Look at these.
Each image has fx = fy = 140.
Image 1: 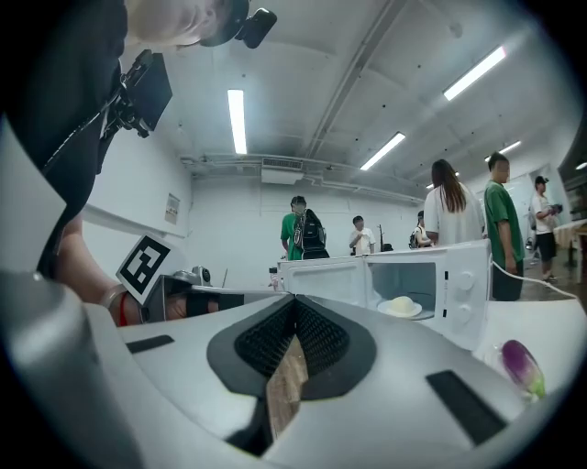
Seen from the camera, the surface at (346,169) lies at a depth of 11.5 feet.
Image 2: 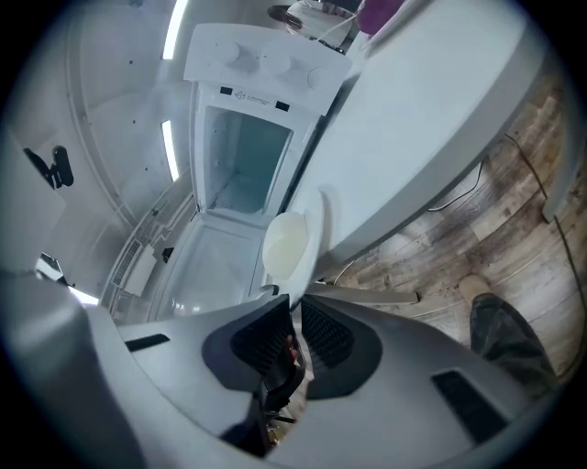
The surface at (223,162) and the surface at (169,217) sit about 11.2 feet from each other.
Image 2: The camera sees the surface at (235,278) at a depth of 1.0 feet.
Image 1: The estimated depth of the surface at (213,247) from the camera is 10.0 feet.
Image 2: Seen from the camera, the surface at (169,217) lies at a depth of 8.4 feet.
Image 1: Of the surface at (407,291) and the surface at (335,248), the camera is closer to the surface at (407,291).
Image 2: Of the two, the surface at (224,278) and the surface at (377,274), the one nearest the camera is the surface at (224,278).
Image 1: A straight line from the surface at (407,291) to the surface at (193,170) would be 14.5 feet long.
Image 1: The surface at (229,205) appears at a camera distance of 10.7 feet.
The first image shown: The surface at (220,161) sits 9.4 feet from the camera.
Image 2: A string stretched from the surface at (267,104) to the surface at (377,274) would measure 3.2 feet.
